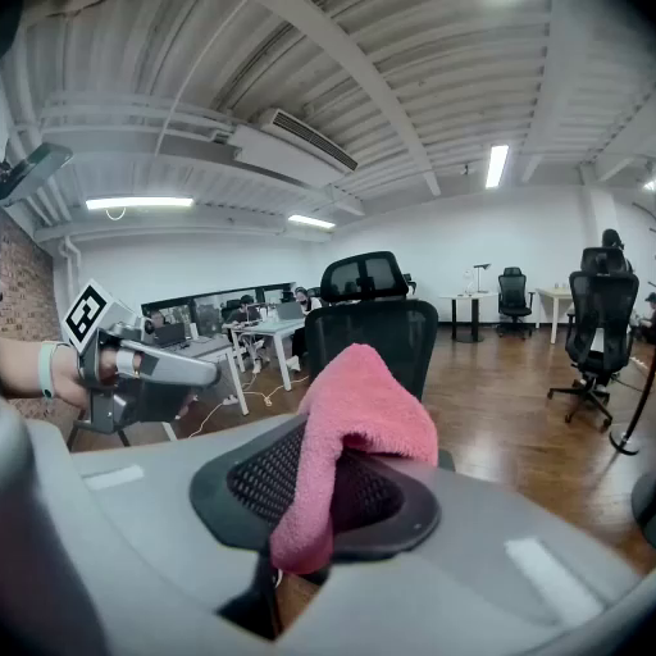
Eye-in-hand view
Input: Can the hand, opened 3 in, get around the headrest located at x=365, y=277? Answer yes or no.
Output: no
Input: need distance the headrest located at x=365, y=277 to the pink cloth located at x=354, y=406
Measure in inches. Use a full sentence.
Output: The distance of the headrest located at x=365, y=277 from the pink cloth located at x=354, y=406 is about 25.8 in.
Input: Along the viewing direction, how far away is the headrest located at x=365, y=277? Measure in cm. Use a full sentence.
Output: The depth of the headrest located at x=365, y=277 is 69.4 cm.
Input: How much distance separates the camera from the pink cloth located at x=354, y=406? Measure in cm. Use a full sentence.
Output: The estimated depth of the pink cloth located at x=354, y=406 from the camera is 9.2 cm.
